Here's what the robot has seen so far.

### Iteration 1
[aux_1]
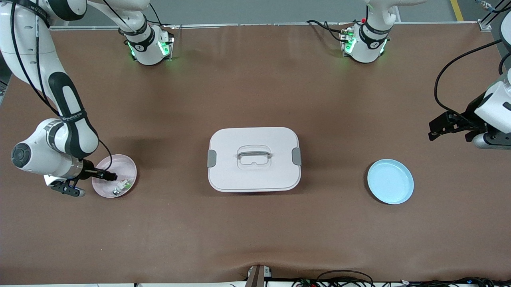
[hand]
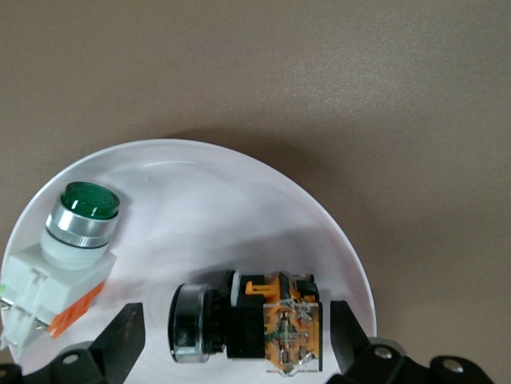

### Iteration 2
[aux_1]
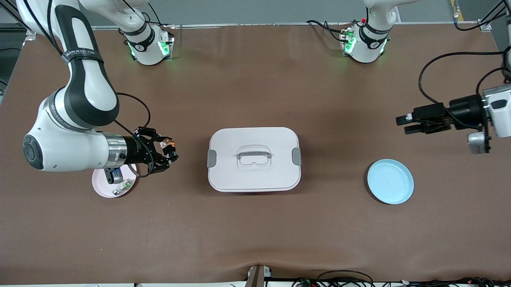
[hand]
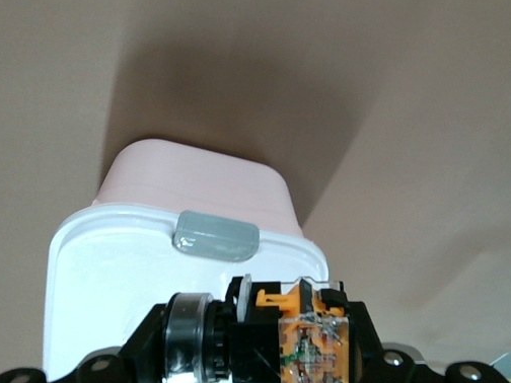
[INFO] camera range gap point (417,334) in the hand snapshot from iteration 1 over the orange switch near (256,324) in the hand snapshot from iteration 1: 24 millimetres
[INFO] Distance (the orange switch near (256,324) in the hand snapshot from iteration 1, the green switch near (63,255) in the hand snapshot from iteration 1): 90 millimetres
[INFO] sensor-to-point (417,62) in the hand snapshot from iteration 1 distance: 136 millimetres
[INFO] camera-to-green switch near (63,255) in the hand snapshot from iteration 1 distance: 138 millimetres
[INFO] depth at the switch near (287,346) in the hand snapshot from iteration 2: 138 millimetres
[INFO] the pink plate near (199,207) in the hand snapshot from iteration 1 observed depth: 155 millimetres
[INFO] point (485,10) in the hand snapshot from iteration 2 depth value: 348 millimetres
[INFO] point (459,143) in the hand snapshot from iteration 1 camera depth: 141 millimetres
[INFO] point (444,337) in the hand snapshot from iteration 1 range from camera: 161 millimetres
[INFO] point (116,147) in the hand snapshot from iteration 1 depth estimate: 139 millimetres
